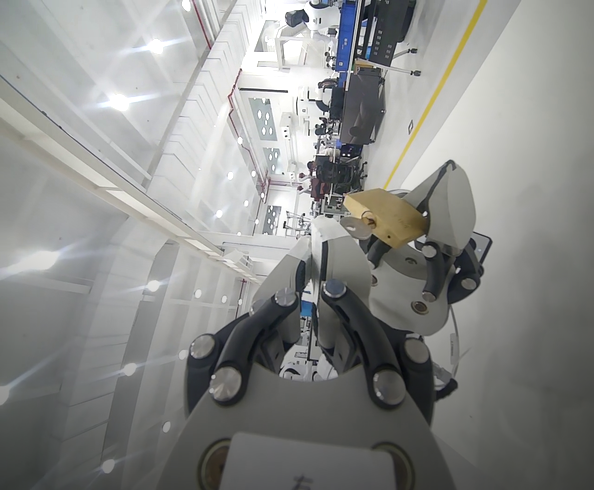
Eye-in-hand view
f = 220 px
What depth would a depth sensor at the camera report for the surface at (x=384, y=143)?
11 ft

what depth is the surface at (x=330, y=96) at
12 ft

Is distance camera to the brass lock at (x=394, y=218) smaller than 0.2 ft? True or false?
false

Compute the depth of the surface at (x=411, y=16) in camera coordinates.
8 ft

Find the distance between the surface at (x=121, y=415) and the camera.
10 ft

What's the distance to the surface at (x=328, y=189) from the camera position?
16 ft

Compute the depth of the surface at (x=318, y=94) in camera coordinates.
12 ft

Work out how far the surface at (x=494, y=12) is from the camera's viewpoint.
4 ft

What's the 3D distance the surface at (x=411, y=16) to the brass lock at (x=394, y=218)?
12 ft

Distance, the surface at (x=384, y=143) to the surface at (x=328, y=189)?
6 ft

